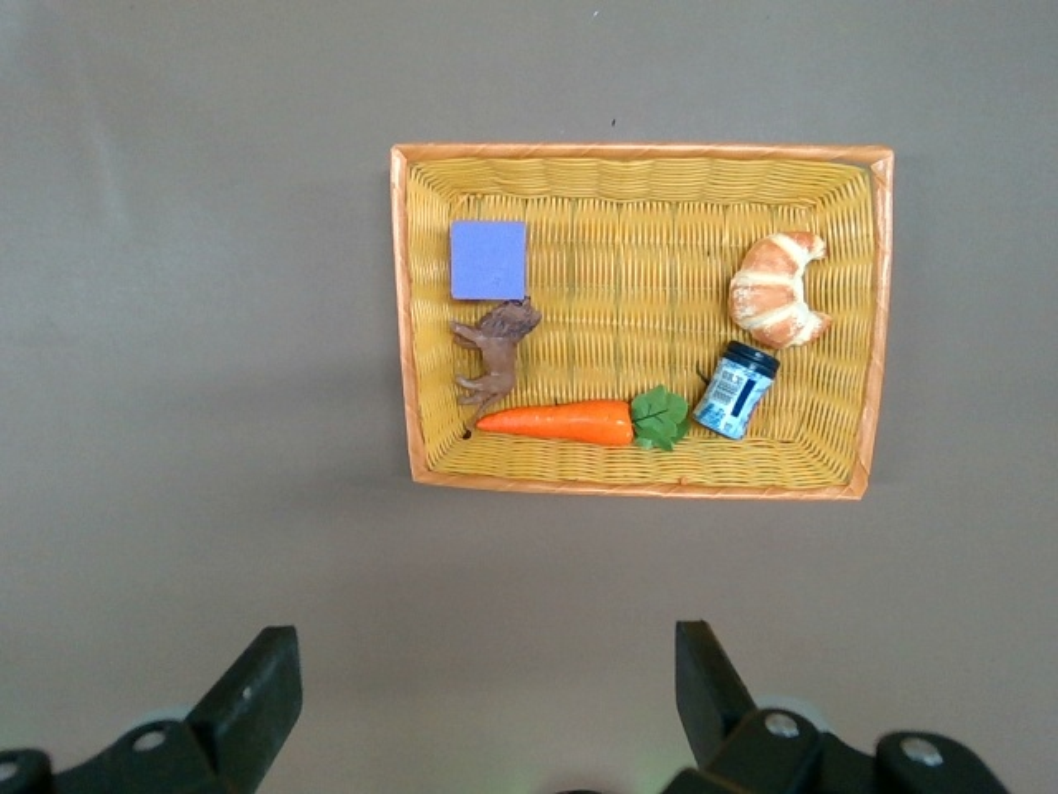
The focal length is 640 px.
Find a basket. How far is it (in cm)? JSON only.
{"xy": [645, 230], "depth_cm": 56.0}
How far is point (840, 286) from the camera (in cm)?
53.4
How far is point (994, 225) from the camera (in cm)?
54.4
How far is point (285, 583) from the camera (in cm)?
65.8
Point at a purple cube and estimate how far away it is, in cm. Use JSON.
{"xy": [486, 247], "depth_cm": 50.6}
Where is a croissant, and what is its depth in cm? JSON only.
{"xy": [766, 301], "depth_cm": 52.3}
